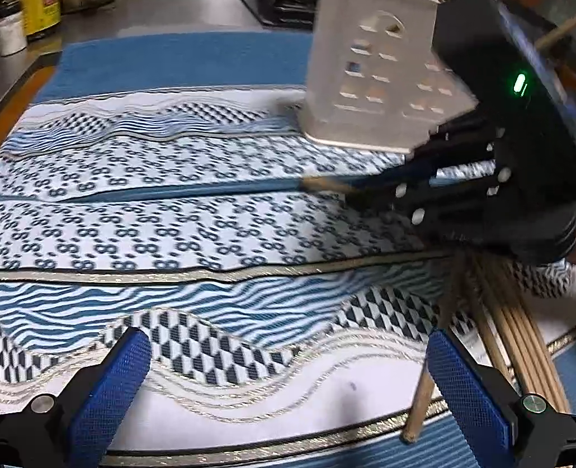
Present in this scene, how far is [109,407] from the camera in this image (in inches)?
3.29

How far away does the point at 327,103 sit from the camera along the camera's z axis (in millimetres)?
263

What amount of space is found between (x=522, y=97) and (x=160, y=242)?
0.194m

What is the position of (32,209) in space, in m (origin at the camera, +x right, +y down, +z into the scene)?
(-0.176, -0.017, 0.189)

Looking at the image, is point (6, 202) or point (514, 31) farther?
point (6, 202)

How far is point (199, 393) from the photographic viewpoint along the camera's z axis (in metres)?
0.146

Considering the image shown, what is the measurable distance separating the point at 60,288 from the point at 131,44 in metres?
0.374

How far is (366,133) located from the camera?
0.929 feet

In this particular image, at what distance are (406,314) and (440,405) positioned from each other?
0.059m

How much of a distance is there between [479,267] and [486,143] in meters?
0.091

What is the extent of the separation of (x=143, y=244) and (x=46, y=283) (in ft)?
0.213

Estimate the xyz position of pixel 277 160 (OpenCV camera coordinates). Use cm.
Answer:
(-0.8, -5.5, 25.4)

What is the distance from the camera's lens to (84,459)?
0.063 metres

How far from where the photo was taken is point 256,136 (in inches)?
11.10

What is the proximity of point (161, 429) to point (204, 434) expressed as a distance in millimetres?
20

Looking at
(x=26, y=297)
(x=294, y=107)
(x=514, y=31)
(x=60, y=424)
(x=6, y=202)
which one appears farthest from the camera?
(x=294, y=107)

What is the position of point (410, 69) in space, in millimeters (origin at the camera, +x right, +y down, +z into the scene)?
(97, -130, 238)

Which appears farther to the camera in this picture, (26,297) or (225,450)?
(26,297)

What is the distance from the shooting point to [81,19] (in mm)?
588

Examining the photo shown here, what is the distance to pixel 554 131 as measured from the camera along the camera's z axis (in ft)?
0.299

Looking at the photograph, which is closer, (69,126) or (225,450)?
(225,450)

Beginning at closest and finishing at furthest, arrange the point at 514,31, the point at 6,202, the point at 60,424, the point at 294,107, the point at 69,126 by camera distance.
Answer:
the point at 60,424 → the point at 514,31 → the point at 6,202 → the point at 69,126 → the point at 294,107

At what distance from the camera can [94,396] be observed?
76mm
